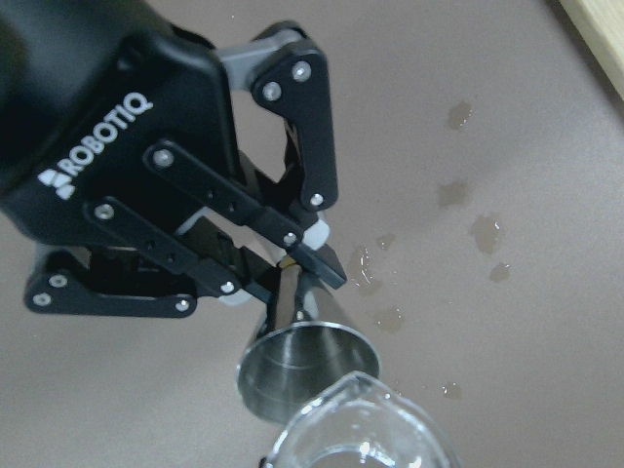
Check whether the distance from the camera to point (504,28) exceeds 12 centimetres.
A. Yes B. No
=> A
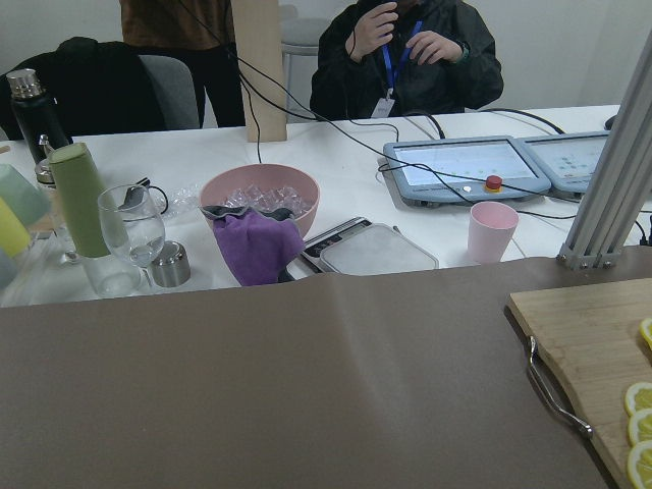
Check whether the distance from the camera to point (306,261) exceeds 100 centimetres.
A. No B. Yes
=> A
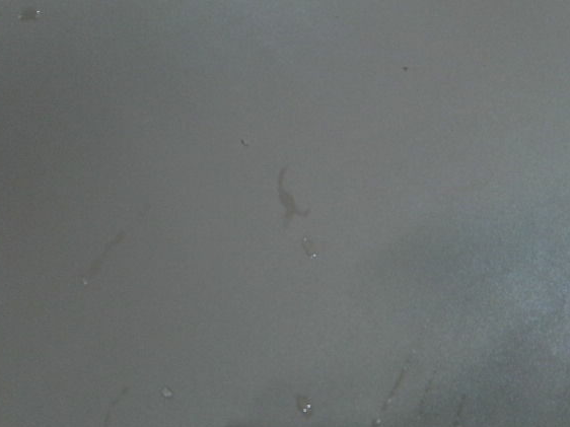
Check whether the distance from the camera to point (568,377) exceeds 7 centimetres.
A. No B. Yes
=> B
